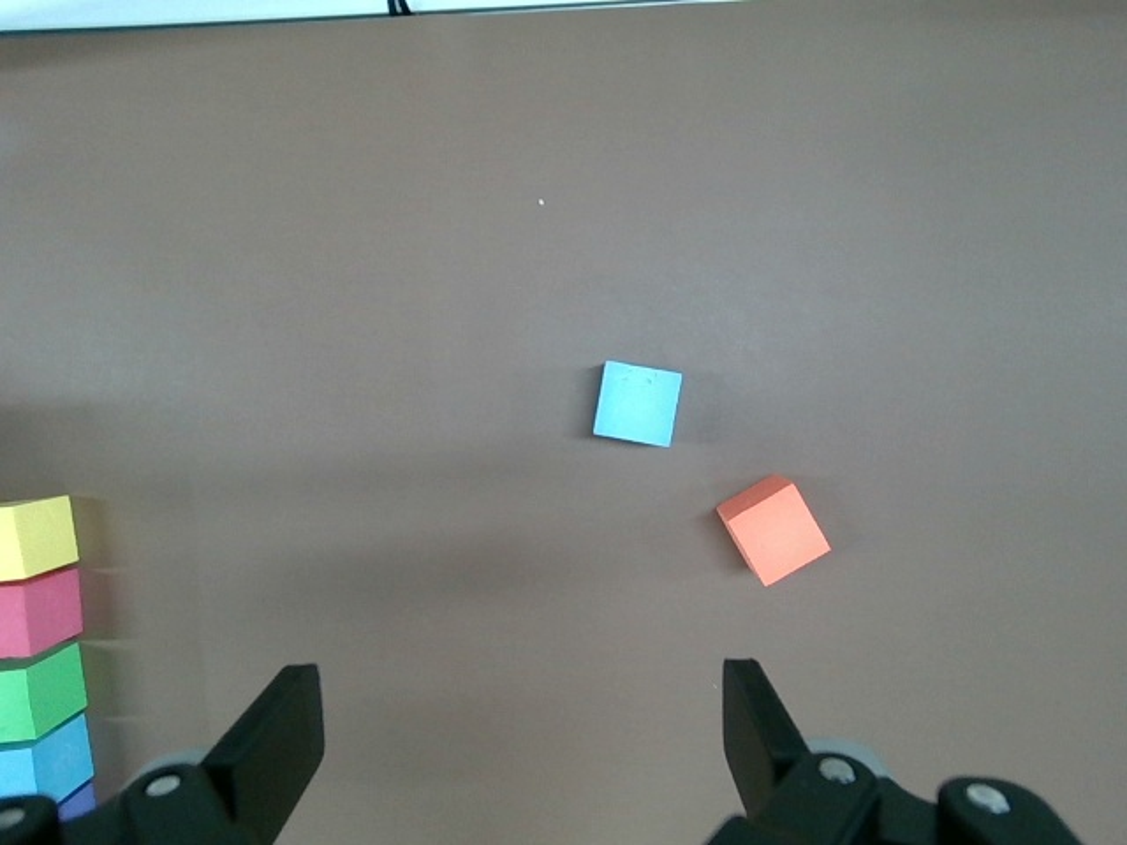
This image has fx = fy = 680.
<question>Which way does the yellow block seen at (37, 529) travel if it's shoved outward, away from the photo's middle, left or right?</question>
<answer>Left.</answer>
<question>If a crop box centered on the yellow block seen at (37, 529) were slid until it was centered on the orange cube seen at (768, 520), would it slide left or right?</question>
<answer>Right.</answer>
